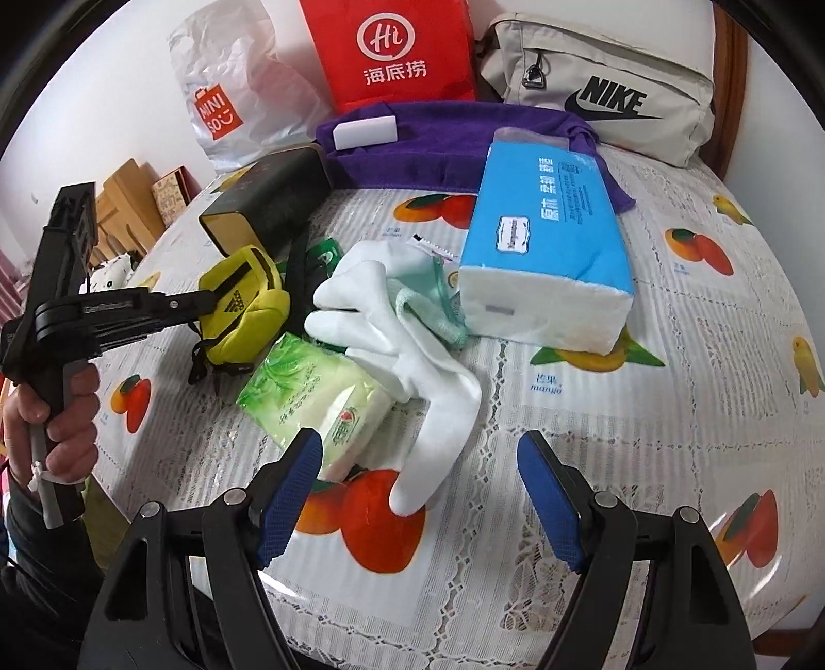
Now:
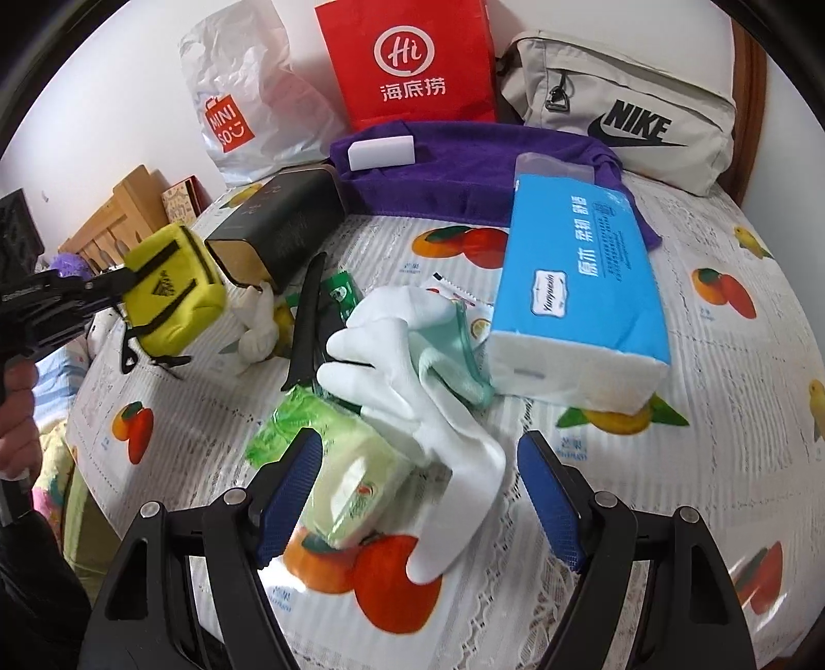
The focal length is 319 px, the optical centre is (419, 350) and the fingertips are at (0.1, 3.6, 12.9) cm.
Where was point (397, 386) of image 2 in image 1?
[375, 321]
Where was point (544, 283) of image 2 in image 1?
[508, 226]
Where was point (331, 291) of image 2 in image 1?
[318, 256]
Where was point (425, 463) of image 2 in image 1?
[405, 398]
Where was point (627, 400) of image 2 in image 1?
[598, 337]
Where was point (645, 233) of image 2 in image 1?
[616, 195]
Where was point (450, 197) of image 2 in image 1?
[430, 167]
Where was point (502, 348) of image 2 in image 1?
[471, 284]
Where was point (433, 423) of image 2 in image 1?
[410, 354]
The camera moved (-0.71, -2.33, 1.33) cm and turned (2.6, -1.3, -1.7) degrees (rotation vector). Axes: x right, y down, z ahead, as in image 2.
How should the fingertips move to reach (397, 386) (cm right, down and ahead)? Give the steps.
Match in image 1: (375, 321)
Lens distortion: small
With the camera's turn undone = (375, 321) rotated by (-2.6, 1.3, 1.7) degrees = (383, 334)
Parallax in y = 334 - 386 = -52 px
Pixels from centre = 334 - 350 = -16 px
Depth = (focal length * move down - pixels from centre * move ahead) / parallax = (319 * (-2.33) - (-16) * 1.33) / (-52) = (-743.27 - (-21.28)) / (-52) = -721.99 / (-52) = 13.9 cm
Right of the camera = (x - centre x) * depth / focal length = (397 - 419) * 13.9 / 319 = -1.0 cm
Down from the camera = (y - centre y) * depth / focal length = (386 - 350) * 13.9 / 319 = 1.6 cm
Offset = (right, down, depth) - fingertips = (-1.0, 1.6, 13.9) - (0.1, 3.6, 12.9) = (-1.1, -2.0, 1.0) cm
Between the fingers? maybe
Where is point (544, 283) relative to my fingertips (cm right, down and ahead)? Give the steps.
Match in image 1: (508, 226)
Lens distortion: too large to triangulate
Depth ~ 13.6 cm
Right of the camera ~ 5.7 cm
Down from the camera ~ -3.1 cm
Offset = (right, down, depth) - fingertips = (5.7, -3.1, 13.6) - (0.1, 3.6, 12.9) = (5.6, -6.7, 0.7) cm
Between the fingers? no
